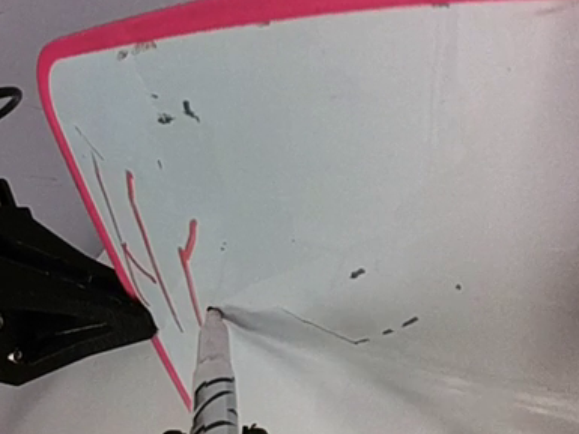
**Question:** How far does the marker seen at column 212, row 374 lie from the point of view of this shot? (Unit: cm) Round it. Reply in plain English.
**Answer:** It's about 11 cm away.

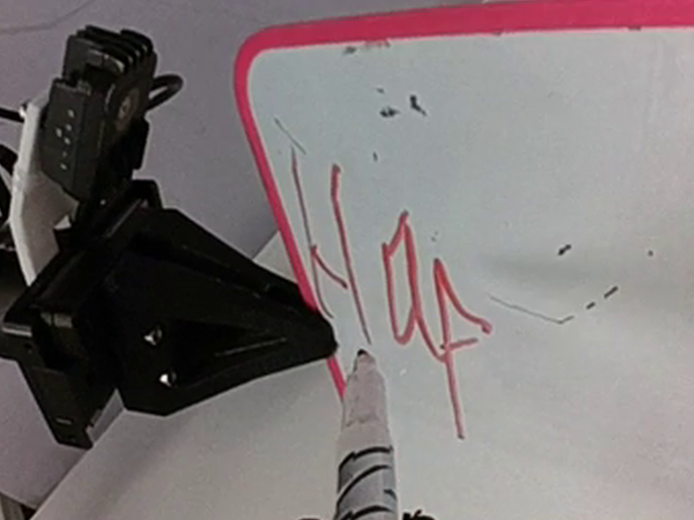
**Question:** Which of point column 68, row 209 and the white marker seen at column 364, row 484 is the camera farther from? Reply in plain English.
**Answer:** It would be point column 68, row 209.

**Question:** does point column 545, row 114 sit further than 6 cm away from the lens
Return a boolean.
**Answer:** true

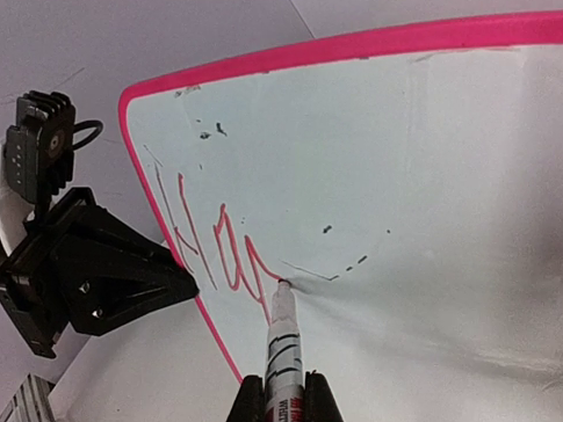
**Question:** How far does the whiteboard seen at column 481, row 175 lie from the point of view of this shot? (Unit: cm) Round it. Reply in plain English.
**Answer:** I'd estimate 8 cm.

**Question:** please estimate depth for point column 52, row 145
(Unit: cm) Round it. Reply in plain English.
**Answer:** 17 cm or so.

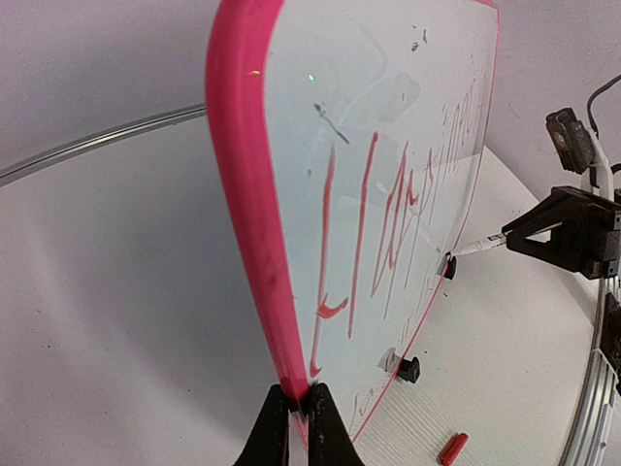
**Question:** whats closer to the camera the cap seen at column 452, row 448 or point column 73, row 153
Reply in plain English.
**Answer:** The cap seen at column 452, row 448, it seems.

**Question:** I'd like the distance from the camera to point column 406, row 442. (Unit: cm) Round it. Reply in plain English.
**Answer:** I'd estimate 26 cm.

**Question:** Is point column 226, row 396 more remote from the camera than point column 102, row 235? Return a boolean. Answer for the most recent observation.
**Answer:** false

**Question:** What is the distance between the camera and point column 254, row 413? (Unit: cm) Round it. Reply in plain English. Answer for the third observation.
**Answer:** Close to 8 cm.

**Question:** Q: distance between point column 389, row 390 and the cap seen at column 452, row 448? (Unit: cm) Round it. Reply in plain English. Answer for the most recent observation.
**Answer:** I'd say 10 cm.

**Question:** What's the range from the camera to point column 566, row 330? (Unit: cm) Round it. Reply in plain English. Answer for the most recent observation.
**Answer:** 42 cm.

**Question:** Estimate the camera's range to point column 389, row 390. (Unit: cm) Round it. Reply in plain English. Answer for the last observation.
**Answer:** Approximately 29 cm.

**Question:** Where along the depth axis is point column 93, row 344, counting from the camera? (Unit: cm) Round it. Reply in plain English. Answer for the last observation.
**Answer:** It's roughly 23 cm from the lens.

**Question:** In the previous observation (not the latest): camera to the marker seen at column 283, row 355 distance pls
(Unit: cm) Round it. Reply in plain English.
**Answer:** Approximately 10 cm.

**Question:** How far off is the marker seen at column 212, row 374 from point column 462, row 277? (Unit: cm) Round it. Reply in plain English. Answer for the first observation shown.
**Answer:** approx 6 cm

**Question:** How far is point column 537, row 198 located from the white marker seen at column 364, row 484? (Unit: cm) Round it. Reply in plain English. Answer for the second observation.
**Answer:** Somewhere around 7 cm.

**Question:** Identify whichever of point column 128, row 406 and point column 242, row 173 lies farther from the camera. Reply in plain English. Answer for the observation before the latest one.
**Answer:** Point column 128, row 406, it's more distant.

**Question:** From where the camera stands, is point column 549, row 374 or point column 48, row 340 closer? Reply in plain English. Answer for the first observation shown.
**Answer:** Pretty sure it's point column 549, row 374.

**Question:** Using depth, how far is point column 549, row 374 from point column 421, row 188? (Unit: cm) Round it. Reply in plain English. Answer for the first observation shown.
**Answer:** Estimated: 4 cm.

